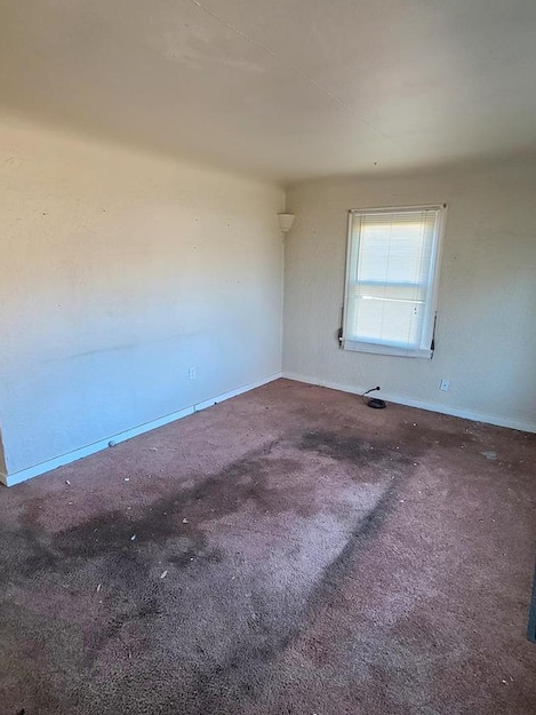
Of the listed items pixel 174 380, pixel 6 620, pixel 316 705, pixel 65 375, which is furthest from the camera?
pixel 174 380

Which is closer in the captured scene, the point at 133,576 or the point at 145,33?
the point at 145,33

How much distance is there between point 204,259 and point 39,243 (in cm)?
148

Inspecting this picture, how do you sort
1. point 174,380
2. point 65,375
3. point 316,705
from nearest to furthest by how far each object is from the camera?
point 316,705 → point 65,375 → point 174,380

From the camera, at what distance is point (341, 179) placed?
411cm

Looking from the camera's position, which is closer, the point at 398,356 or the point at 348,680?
the point at 348,680

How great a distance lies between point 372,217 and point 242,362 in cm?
207

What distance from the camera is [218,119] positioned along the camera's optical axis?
7.59 ft

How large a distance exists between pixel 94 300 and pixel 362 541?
2479 millimetres

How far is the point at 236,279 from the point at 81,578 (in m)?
3.00

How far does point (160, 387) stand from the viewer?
3.64 meters

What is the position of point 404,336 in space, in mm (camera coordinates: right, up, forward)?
(1425, 214, 4157)

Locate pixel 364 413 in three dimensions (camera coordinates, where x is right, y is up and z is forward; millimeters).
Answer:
(966, -564, 3997)

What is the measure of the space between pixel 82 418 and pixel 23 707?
1.94 m

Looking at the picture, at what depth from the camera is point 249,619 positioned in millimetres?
1719

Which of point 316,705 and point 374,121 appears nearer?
point 316,705

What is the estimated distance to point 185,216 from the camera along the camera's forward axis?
357cm

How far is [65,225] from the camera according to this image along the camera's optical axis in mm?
2778

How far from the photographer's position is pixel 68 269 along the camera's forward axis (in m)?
2.84

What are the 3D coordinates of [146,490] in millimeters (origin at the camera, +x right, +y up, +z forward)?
(-805, -883, 2667)

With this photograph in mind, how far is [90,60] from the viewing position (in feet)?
5.37

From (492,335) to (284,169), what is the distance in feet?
8.03

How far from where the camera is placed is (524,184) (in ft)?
10.8
